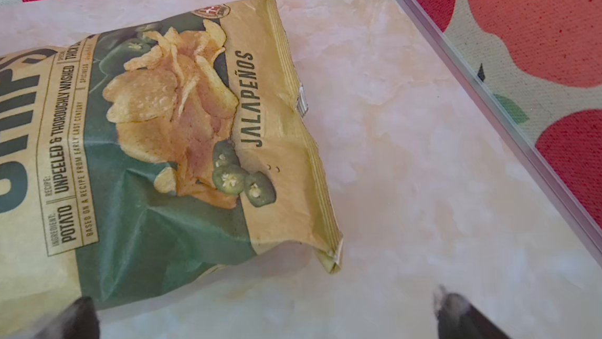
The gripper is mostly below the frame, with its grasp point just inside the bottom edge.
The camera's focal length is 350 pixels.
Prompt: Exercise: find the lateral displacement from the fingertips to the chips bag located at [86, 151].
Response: 0.090 m to the left.

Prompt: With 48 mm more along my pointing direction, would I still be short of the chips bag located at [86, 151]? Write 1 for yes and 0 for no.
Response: 1

